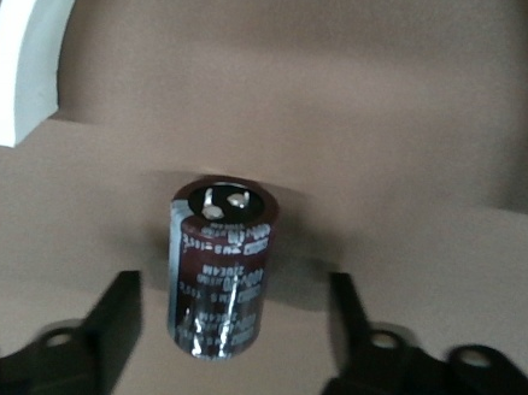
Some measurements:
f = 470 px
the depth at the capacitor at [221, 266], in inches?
The depth is 4.8 in.

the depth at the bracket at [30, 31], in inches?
The depth is 4.3 in.

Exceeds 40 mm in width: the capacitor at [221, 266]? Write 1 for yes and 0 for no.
0

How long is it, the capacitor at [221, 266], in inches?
Around 2.1 in, longest side.

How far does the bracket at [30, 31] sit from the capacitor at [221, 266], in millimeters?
Roughly 75 mm.

